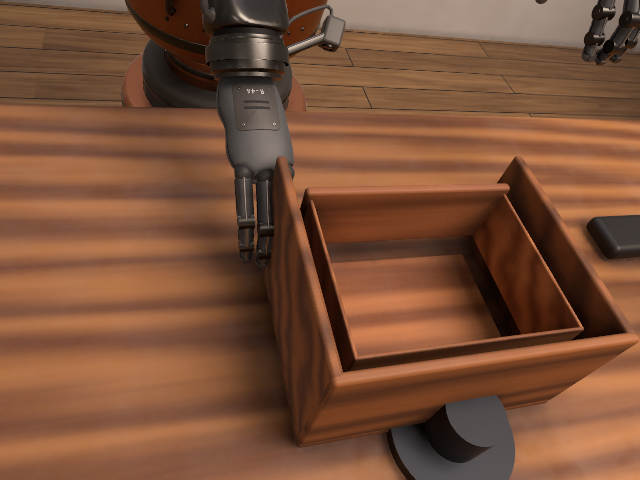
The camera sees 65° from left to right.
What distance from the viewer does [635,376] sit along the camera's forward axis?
466mm

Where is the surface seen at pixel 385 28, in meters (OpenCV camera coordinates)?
(0.312, -1.007, 2.394)

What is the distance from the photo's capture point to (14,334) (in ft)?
1.213

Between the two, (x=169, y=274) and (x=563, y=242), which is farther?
(x=169, y=274)

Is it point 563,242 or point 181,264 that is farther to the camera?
point 181,264

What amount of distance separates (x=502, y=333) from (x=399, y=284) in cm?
10.3

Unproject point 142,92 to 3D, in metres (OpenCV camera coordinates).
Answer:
(-0.362, -0.301, 1.025)

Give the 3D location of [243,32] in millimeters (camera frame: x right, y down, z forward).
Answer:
(-57, -154, 374)

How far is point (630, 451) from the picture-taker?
41.7 centimetres

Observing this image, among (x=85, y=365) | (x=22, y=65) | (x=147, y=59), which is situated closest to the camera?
(x=85, y=365)

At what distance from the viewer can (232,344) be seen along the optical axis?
0.401m

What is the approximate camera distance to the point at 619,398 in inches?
17.59

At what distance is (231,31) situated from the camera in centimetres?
37.5

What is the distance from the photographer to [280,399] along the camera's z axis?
38.2 cm

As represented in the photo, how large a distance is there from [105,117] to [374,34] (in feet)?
6.844

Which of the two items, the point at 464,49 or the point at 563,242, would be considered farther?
the point at 464,49

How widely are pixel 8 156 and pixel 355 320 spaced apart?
355 mm

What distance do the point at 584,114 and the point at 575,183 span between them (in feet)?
6.534

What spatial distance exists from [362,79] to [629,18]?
177.0cm

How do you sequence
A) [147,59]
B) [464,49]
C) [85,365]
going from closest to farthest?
[85,365] < [147,59] < [464,49]

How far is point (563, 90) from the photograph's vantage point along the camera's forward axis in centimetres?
242.7

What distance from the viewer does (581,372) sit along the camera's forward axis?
36.9cm

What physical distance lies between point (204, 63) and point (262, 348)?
0.609 meters
